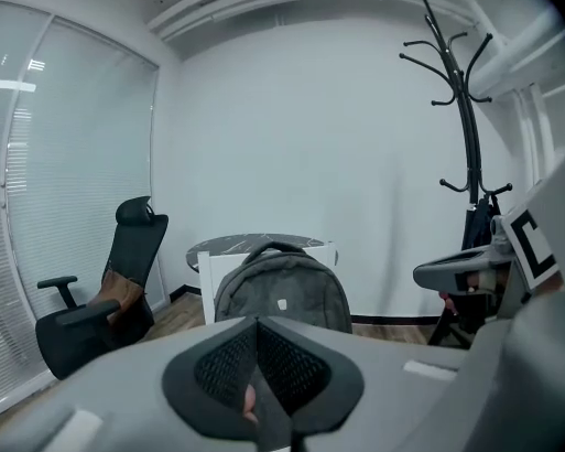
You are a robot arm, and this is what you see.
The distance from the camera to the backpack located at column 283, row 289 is 34.1 centimetres.
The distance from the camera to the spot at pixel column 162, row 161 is 127.3 centimetres.
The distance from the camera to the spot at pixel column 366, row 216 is 117.2 centimetres.
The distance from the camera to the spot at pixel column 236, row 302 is 27.6 centimetres.
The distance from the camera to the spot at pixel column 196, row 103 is 129.1 centimetres.
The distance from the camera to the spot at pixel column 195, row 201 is 141.4 centimetres.
